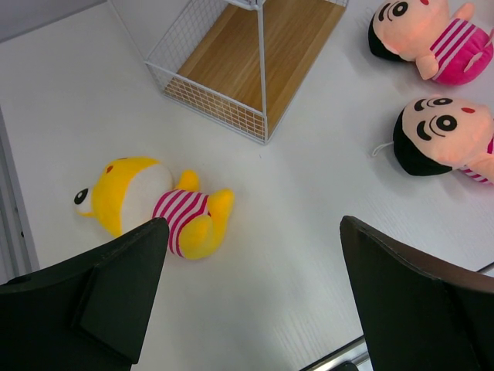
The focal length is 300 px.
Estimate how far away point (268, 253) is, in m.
0.406
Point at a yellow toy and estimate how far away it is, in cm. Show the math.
Location: (133, 192)
Endpoints: (94, 186), (226, 225)
Span in pixels = sqrt((226 - 94)**2 + (225 - 186)**2) = 138 px
Physical span ~ 17.1 cm
Distance from the camera = focal length * physical span / span in pixels = 300 * 17.1 / 138 = 37.2 cm
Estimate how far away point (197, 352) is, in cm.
37.2
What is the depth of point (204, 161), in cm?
45.4
